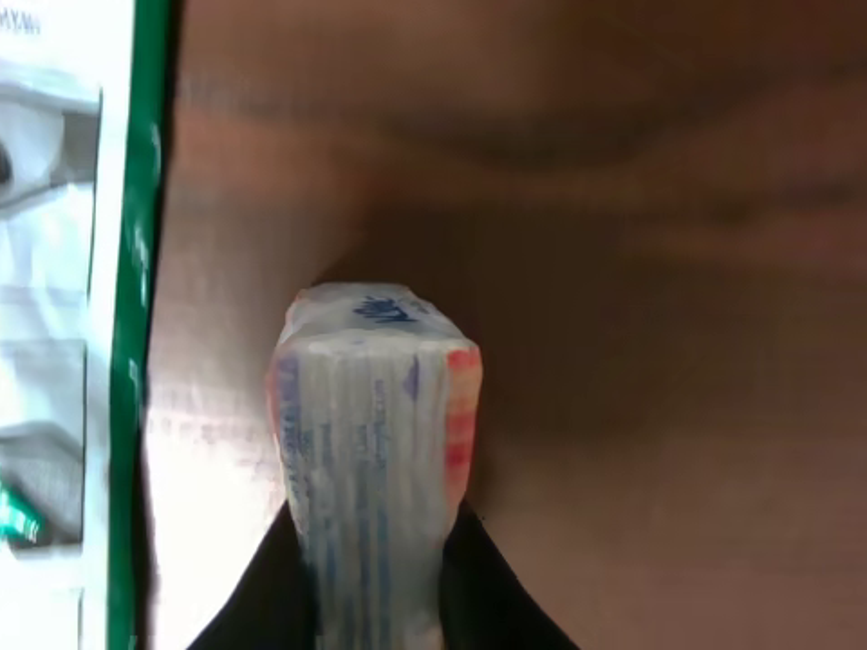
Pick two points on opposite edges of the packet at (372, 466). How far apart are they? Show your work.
True size ≈ 2.4 cm
Endpoints: (282, 466), (468, 466)
Size in the image = 468 - 282 = 186 px
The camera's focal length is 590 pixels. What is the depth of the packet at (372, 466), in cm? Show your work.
Distance = focal length * true size / size in the image = 590 * 2.4 / 186 = 7.6 cm
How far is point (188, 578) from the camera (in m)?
0.124
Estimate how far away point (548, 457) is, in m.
0.122
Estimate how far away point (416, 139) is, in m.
0.110
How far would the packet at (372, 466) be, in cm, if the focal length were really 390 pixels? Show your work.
Distance = focal length * true size / size in the image = 390 * 2.4 / 186 = 5.0 cm
